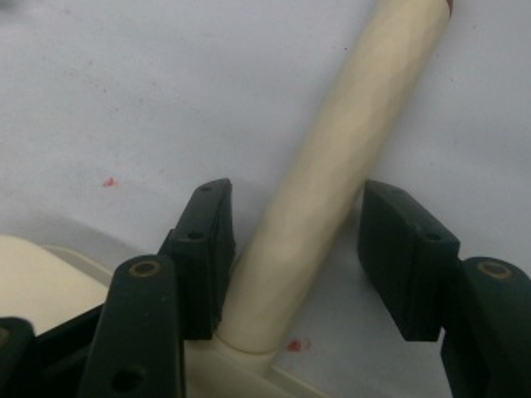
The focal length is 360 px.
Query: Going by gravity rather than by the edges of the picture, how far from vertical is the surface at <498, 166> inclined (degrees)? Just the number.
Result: 90
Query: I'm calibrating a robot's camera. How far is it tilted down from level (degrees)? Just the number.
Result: 76
